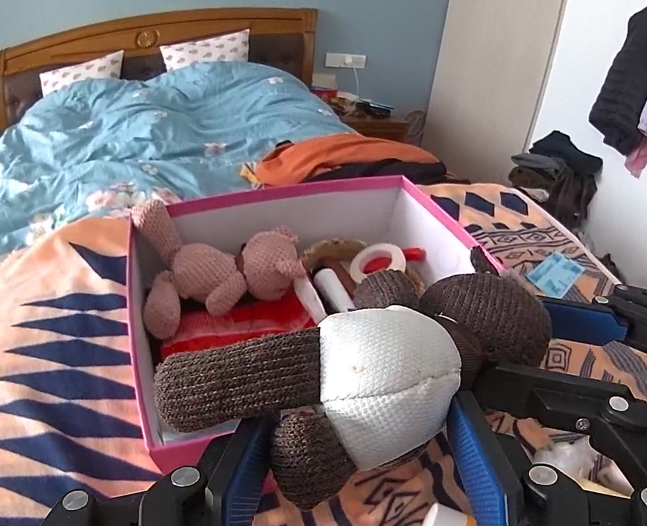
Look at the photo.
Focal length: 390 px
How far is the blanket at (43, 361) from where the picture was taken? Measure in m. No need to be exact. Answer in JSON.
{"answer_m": 0.31}
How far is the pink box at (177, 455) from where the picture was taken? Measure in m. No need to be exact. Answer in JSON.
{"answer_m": 0.18}
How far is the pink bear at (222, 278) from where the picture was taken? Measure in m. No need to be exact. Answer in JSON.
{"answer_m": 0.34}
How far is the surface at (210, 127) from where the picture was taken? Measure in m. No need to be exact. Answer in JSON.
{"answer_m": 1.21}
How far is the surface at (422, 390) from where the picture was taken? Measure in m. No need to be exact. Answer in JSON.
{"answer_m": 0.10}
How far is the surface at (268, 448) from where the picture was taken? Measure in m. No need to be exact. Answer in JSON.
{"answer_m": 0.09}
